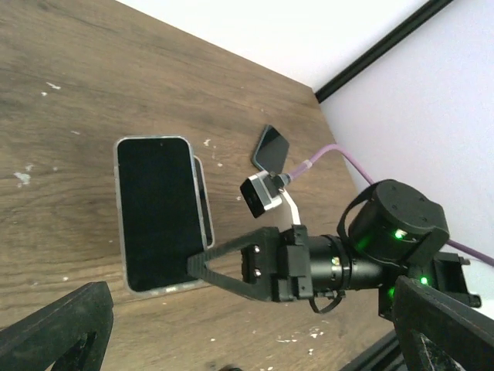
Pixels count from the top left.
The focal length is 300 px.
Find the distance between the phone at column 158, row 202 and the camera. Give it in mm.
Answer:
282 millimetres
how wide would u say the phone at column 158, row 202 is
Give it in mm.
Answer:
73 millimetres
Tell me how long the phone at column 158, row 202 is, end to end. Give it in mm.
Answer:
147 millimetres
